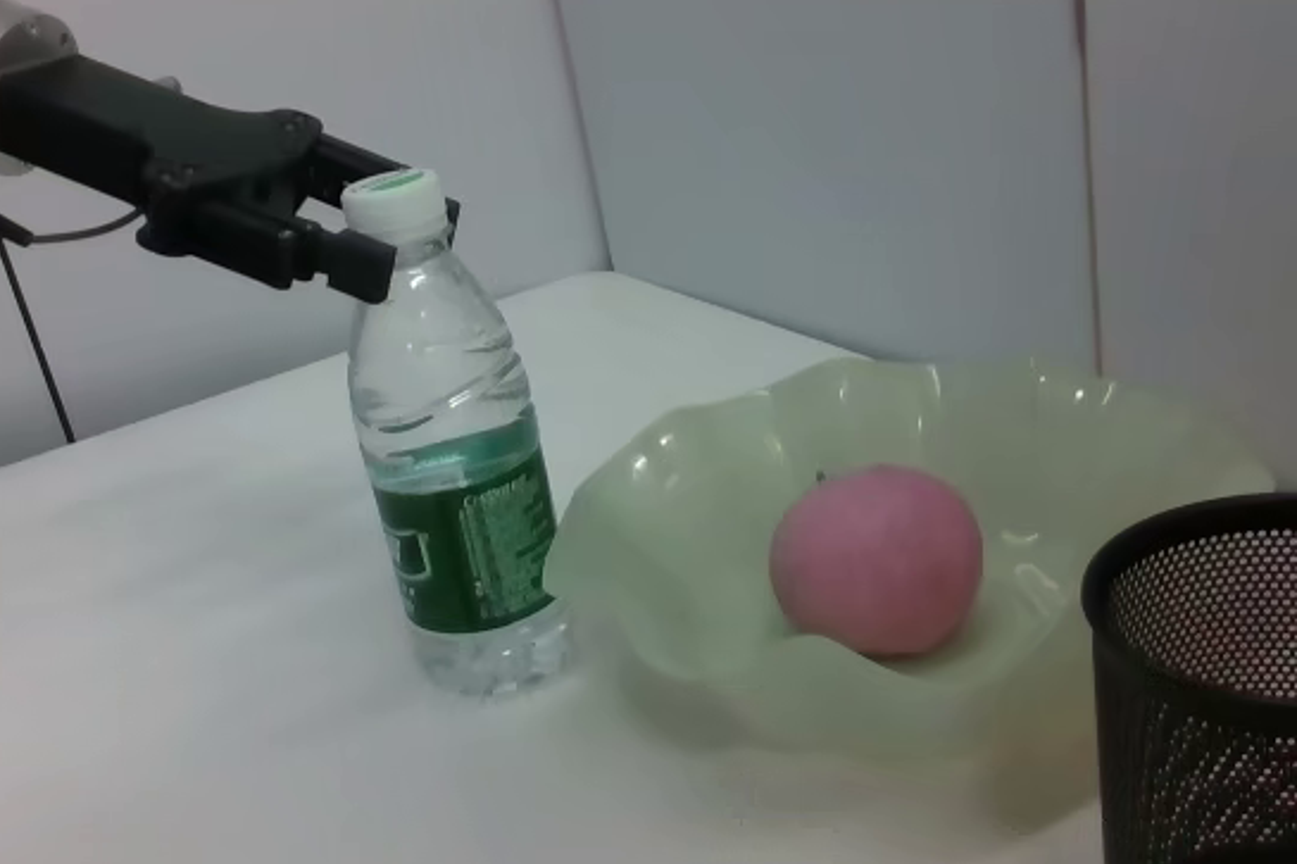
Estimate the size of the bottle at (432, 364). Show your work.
Physical size ~ 18.4 cm
Endpoints: (389, 175), (508, 692)
Apparent size = sqrt((508 - 389)**2 + (692 - 175)**2) = 531 px
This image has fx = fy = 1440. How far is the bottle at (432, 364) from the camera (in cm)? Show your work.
Depth = focal length * physical size / apparent size = 1440 * 18.4 / 531 = 49.9 cm
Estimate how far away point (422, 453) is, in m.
0.46
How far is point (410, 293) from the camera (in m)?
0.45
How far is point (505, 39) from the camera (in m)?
0.89
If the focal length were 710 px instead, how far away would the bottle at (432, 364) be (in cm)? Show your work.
Depth = focal length * physical size / apparent size = 710 * 18.4 / 531 = 24.6 cm
